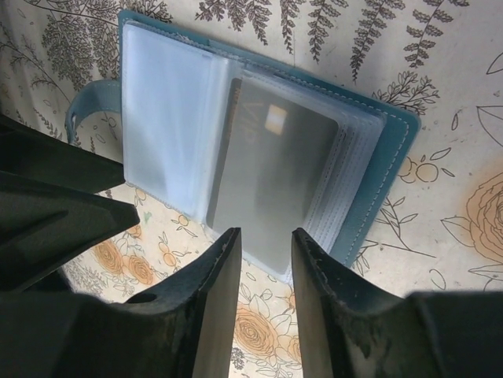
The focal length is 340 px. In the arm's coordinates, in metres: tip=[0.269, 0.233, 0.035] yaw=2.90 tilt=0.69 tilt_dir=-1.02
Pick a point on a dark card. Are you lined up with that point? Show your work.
Dark card: at (279, 137)
Spot straight below the gripper: (283, 219)
Error right in the picture: about -0.003 m
Error up in the picture: about 0.040 m
Picture right, in the arm's axes = (cos(yaw), sin(yaw)) = (cos(2.90), sin(2.90)) = (-0.971, 0.239)
Picture up, in the arm's axes = (-sin(yaw), cos(yaw)) = (-0.239, -0.971)
Move = error right * picture right + error up * picture up = -0.003 * (-0.971, 0.239) + 0.040 * (-0.239, -0.971) = (-0.007, -0.040) m
Goal = tip + move = (0.269, 0.233) + (-0.007, -0.040) = (0.262, 0.193) m
Length of the move = sqrt((-0.007)^2 + (-0.040)^2) = 0.041 m
Lined up (within 0.02 m)? 0.041 >= 0.02, so no
